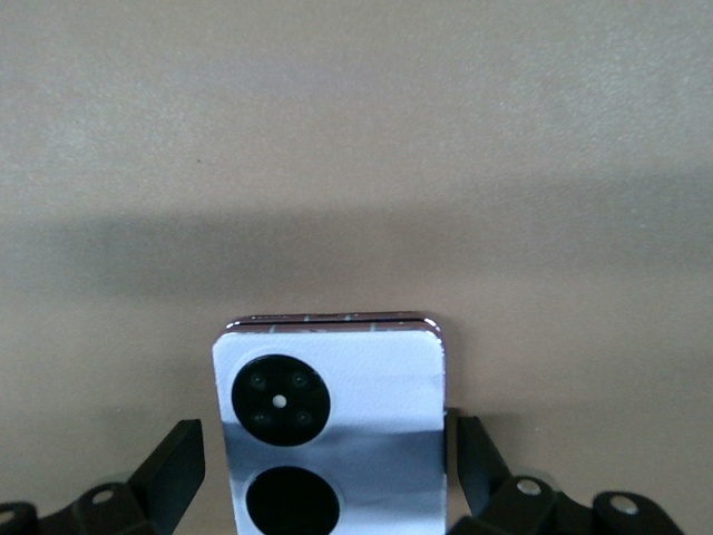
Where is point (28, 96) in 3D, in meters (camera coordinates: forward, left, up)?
(0.139, 0.108, 0.056)

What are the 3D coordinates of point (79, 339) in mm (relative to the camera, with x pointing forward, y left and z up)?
(156, 102, -26)

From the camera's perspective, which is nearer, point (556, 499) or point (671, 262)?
point (556, 499)

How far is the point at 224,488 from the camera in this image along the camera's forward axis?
160mm

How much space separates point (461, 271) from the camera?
138mm

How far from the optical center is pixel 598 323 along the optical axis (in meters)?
0.137

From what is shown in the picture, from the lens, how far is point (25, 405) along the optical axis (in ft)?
0.536

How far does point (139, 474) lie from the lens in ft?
0.377

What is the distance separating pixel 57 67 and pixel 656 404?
0.731 feet

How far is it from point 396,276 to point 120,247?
94 millimetres

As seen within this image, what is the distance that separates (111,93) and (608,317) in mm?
174

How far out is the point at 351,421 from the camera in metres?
0.128

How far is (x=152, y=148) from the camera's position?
0.139m

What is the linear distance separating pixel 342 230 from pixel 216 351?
0.176 feet

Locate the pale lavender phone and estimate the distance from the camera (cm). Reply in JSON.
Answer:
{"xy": [334, 430], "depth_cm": 12.9}

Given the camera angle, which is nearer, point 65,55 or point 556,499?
point 556,499

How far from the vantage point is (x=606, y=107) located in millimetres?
124
